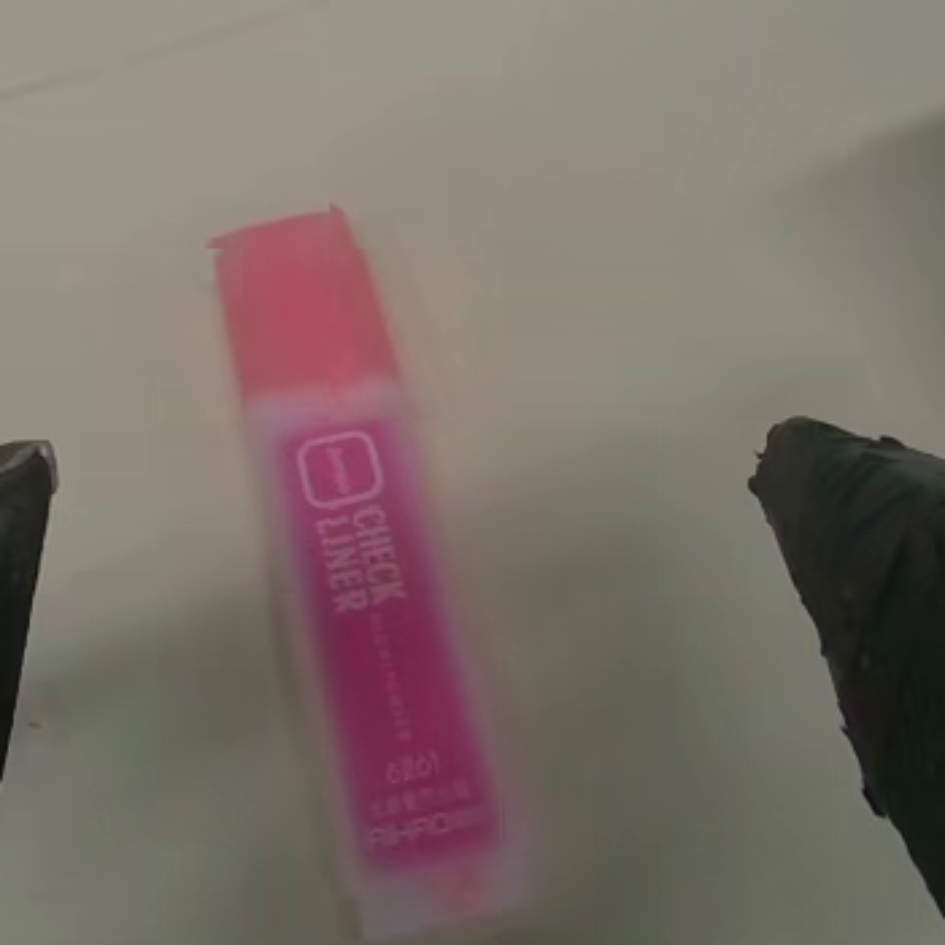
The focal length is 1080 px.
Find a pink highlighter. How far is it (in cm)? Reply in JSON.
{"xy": [427, 849], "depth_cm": 12.8}
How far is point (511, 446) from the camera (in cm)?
16.7
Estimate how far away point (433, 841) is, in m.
0.128
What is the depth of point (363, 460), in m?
0.152
